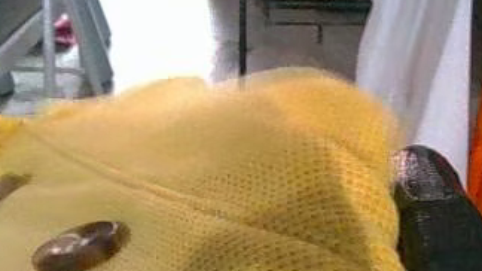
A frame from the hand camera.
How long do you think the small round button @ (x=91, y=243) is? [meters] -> 0.013 m.
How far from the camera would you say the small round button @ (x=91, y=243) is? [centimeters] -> 7.9 cm.
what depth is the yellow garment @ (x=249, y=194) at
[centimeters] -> 7.4 cm.
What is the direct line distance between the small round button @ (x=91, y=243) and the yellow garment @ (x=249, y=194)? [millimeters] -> 23 mm.
